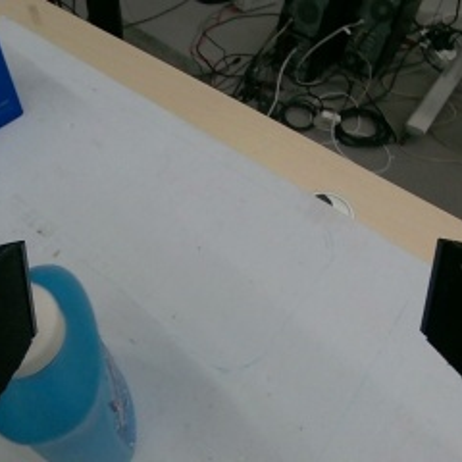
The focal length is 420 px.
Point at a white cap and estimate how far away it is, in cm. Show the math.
Location: (49, 341)
Edge pixels: (36, 372), (51, 295)
Apparent size = √((51 − 36)² + (372 − 295)²) = 78 px
Real size ≈ 2.8 cm
Depth = focal length × real size ÷ apparent size = 420 × 2.8 ÷ 78 = 15.1 cm
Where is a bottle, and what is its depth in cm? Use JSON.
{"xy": [62, 412], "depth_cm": 16.3}
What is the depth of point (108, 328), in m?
0.345
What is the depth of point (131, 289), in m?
0.365
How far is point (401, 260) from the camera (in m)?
0.385
